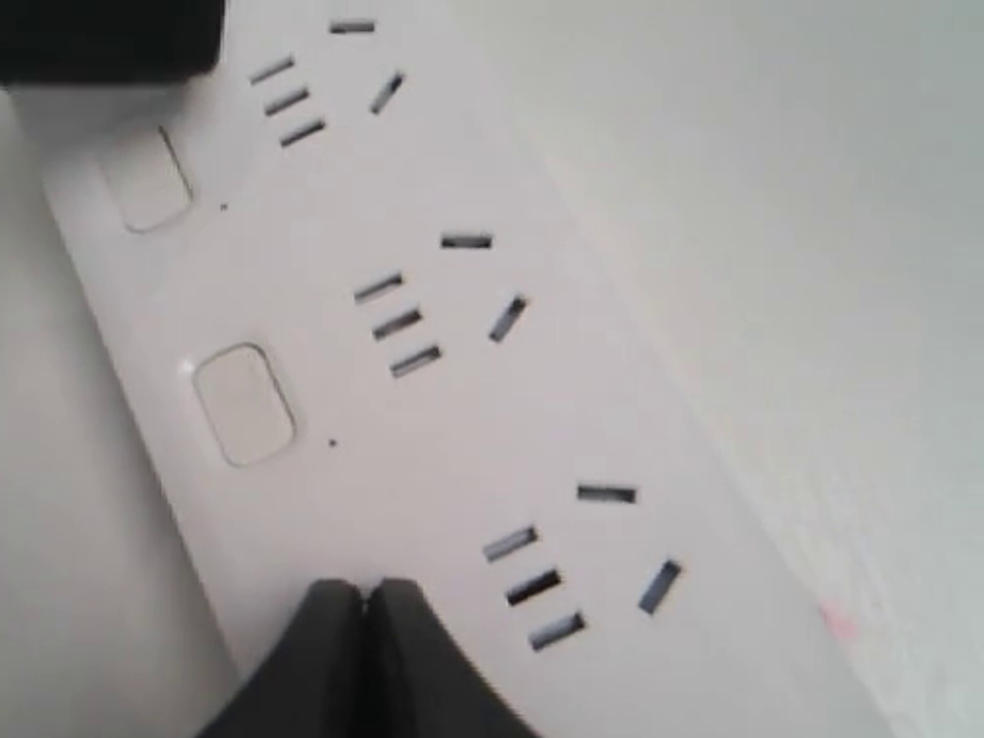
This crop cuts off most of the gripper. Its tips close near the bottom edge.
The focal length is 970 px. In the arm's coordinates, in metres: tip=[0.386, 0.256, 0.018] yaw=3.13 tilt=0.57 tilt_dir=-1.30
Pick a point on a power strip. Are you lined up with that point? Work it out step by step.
Power strip: pixel (386, 372)
Spot straight below the gripper: (394, 687)
Gap right in the image ≈ 0.000 m
Gap up in the image ≈ 0.046 m
Image right, in the arm's axes = (cos(yaw), sin(yaw)) = (cos(3.13), sin(3.13)) = (-1.000, 0.012)
Image up, in the arm's axes = (-sin(yaw), cos(yaw)) = (-0.012, -1.000)
Move = gap right × image right + gap up × image up = 0.000 × (-1.000, 0.012) + 0.046 × (-0.012, -1.000) = (-0.001, -0.046) m
Target = tip + move = (0.386, 0.256) + (-0.001, -0.046) = (0.385, 0.210) m
Distance to move = √((-0.001)² + (-0.046)²) = 0.046 m
Lined up (within 0.02 m)? 0.046 ≥ 0.02, so no
